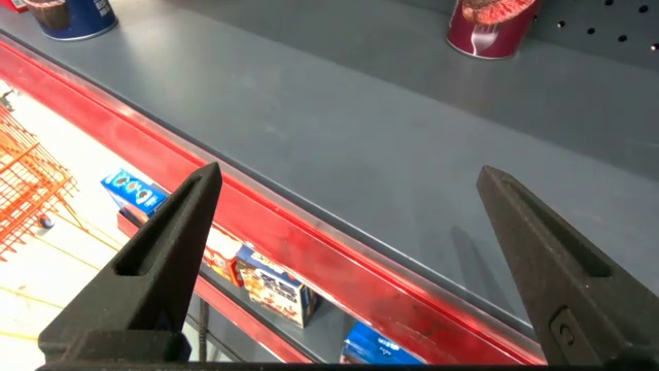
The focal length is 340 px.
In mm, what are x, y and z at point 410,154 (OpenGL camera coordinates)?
(62, 23, -254)

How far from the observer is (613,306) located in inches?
2.74

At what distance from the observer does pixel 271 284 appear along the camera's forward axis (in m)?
0.49

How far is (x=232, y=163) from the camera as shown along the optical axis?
244 millimetres

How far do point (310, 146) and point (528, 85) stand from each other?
223mm

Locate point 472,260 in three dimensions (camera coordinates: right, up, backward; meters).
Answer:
(0.088, -0.046, -0.204)

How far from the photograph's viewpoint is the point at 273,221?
8.96 inches

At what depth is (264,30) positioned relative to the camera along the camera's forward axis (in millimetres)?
352

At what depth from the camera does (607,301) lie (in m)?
0.07

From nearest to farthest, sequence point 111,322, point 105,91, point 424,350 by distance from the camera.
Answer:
point 111,322
point 424,350
point 105,91

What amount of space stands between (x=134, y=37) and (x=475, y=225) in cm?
36.2

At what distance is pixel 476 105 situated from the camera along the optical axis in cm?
29.3

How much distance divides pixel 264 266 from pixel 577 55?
0.44 metres

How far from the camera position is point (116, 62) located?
1.030ft

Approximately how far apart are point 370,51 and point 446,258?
0.22m

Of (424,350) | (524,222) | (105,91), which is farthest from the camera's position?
(105,91)

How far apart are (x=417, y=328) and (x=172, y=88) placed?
268mm

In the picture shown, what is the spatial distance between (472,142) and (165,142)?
0.797 ft

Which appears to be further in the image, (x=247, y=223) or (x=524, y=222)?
(x=247, y=223)

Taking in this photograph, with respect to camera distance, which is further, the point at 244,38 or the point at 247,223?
the point at 244,38

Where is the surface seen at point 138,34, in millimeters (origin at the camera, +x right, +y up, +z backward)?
(-194, 154, -342)

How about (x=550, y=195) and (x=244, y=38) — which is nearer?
(x=550, y=195)

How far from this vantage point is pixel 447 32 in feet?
1.11
